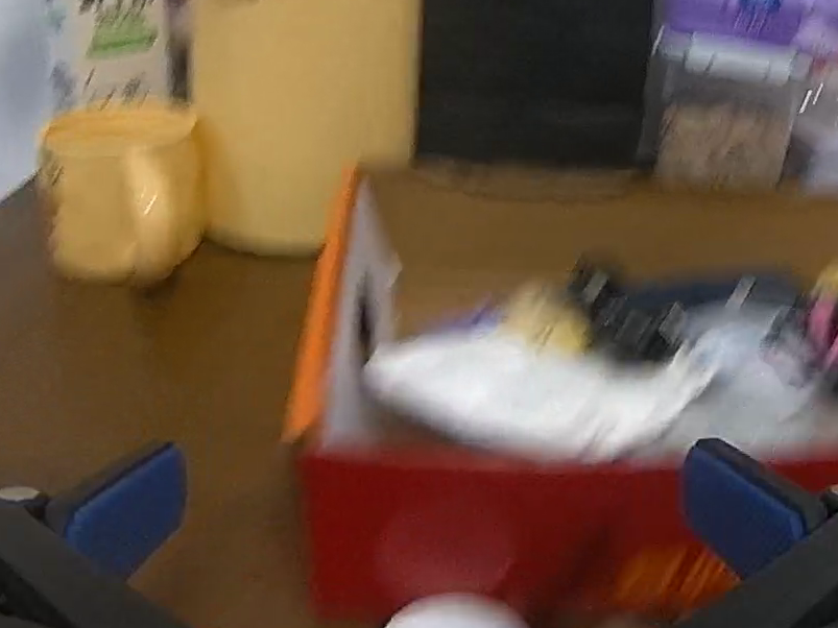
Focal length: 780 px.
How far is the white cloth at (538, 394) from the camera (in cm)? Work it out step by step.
Physical size ≈ 9.7 cm
Opposite edges: (365, 365), (678, 418)
Size in the image = √((678 − 365)² + (418 − 365)²) = 317 px
Depth = focal length × physical size / size in the image = 780 × 9.7 / 317 = 23.9 cm
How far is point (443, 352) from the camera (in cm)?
24.6
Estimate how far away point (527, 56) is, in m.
0.548
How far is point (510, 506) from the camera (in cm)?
18.5
